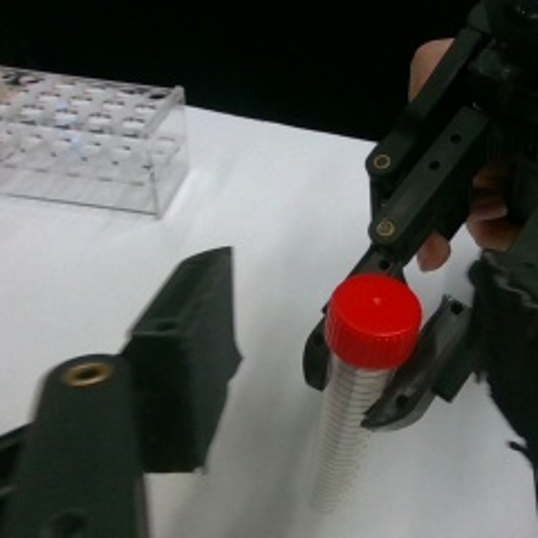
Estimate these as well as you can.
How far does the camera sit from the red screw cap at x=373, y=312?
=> Its depth is about 108 mm.
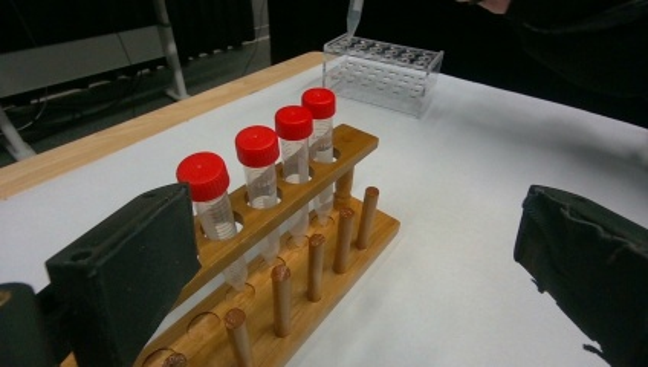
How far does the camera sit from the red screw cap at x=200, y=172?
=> Its depth is about 143 mm.
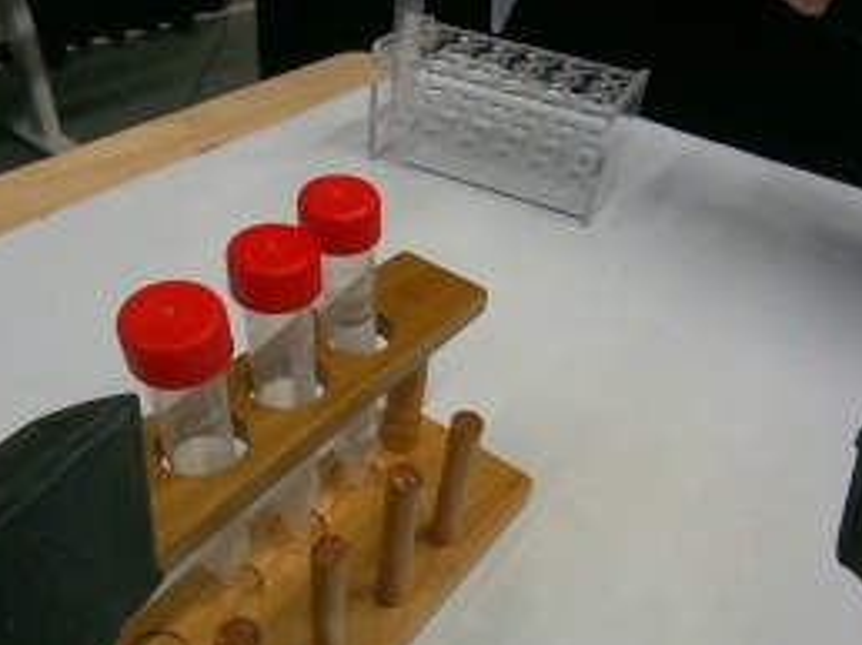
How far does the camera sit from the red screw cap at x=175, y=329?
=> Its depth is about 137 mm.
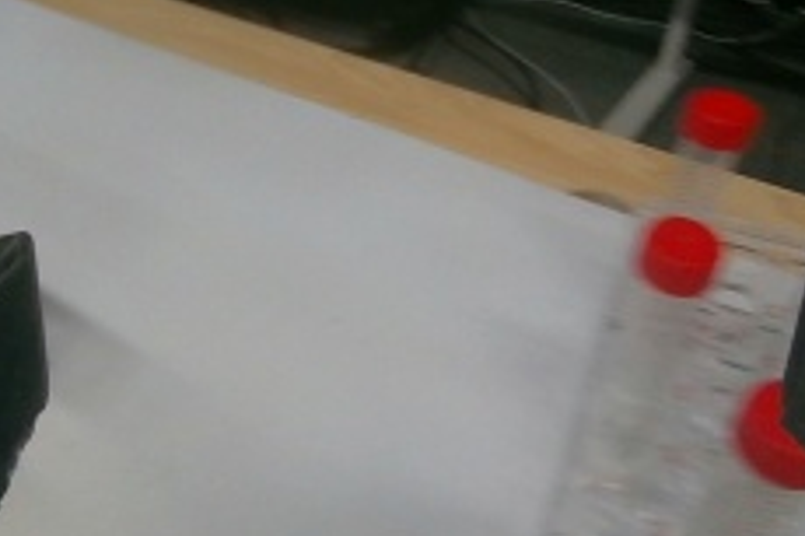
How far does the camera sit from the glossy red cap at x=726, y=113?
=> Its depth is about 242 mm.
